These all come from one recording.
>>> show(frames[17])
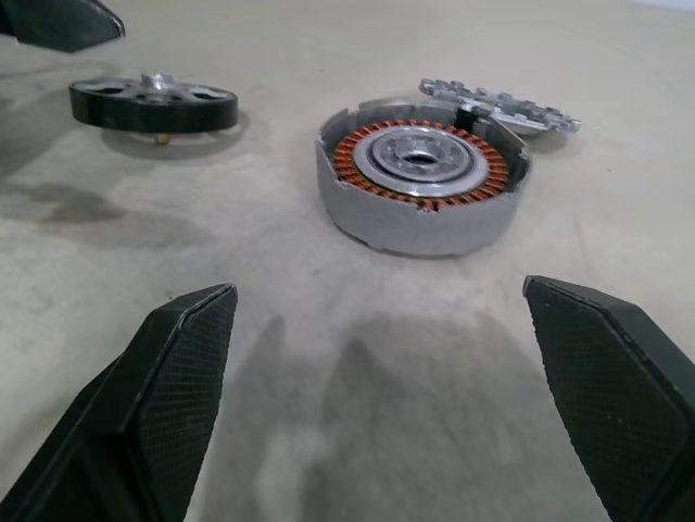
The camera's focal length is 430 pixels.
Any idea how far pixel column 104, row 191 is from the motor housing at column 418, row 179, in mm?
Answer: 149 mm
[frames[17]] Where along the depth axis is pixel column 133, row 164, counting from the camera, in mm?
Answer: 222 mm
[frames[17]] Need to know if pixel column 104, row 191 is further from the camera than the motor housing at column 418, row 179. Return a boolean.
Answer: true
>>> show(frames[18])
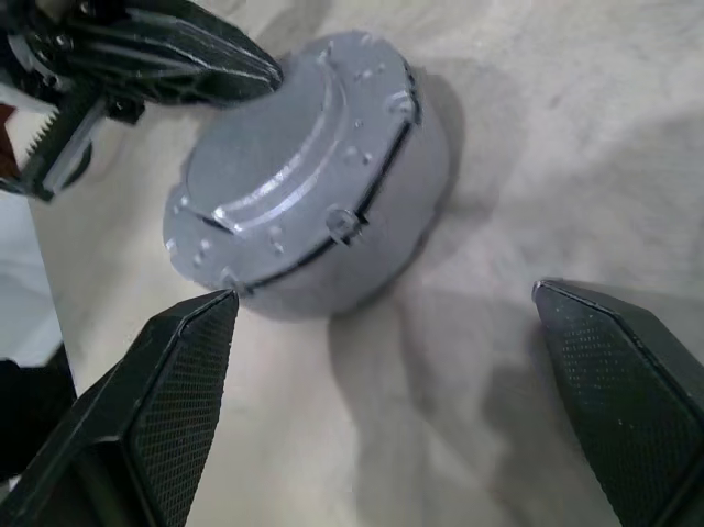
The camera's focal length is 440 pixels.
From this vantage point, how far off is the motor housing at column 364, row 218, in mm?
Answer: 100 mm
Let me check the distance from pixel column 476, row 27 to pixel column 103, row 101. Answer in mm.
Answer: 132 mm
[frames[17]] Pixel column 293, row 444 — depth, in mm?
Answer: 123 mm
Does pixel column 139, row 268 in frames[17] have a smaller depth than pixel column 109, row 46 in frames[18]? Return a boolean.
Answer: false
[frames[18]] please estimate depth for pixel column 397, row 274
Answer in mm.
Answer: 129 mm
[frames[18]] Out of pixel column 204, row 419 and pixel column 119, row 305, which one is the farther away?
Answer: pixel column 119, row 305
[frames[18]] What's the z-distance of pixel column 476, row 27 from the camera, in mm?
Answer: 148 mm
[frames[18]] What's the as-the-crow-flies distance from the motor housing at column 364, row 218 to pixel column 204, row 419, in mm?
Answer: 53 mm
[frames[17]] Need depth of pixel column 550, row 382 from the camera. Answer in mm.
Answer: 91 mm
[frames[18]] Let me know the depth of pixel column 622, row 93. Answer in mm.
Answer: 110 mm
